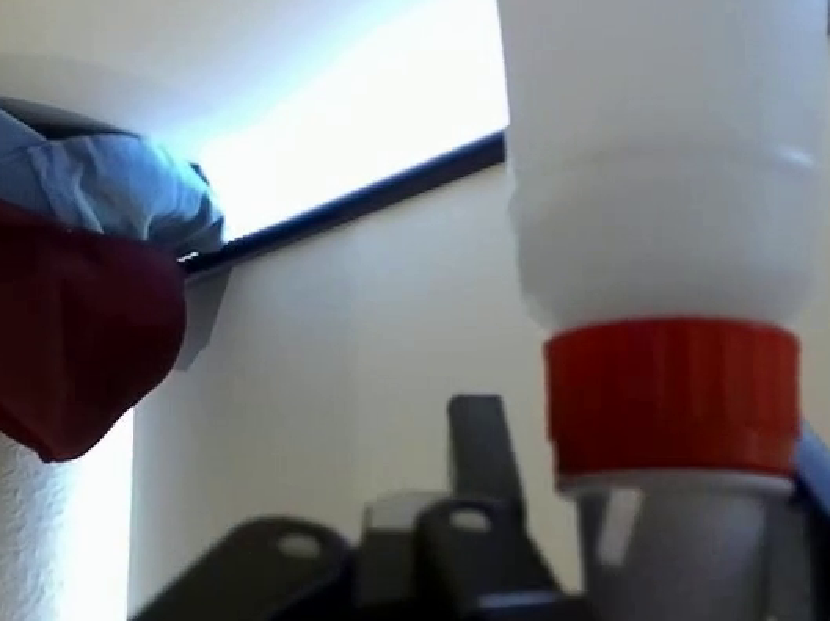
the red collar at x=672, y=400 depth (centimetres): 14.2
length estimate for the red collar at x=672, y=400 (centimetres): 3.2
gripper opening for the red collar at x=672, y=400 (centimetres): 1.9
